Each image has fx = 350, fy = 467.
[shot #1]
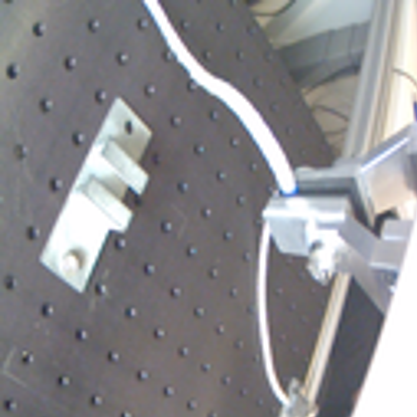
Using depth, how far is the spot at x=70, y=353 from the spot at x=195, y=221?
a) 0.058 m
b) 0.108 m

b

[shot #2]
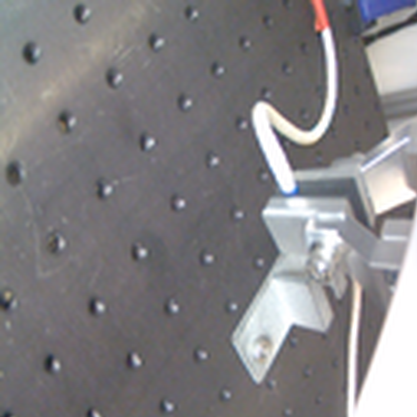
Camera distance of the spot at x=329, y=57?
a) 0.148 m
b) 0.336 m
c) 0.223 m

c

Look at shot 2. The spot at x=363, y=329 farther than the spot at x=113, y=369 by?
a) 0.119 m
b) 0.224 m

a

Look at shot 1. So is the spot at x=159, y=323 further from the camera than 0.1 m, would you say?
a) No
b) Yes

b

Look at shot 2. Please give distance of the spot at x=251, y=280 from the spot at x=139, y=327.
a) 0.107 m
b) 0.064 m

b

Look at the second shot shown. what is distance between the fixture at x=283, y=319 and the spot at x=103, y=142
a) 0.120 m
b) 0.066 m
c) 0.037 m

a

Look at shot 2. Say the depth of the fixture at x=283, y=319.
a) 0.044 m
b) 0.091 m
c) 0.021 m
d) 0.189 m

d

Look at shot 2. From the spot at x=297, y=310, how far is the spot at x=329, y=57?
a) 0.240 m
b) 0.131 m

b

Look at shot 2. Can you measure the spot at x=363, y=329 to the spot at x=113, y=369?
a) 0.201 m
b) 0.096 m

a

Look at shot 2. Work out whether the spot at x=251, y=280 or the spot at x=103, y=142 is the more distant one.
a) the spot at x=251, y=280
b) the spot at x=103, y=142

a

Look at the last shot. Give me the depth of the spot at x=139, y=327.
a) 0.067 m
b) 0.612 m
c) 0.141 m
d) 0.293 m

c

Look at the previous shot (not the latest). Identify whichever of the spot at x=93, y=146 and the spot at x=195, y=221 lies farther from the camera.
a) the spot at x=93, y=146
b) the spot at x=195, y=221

b

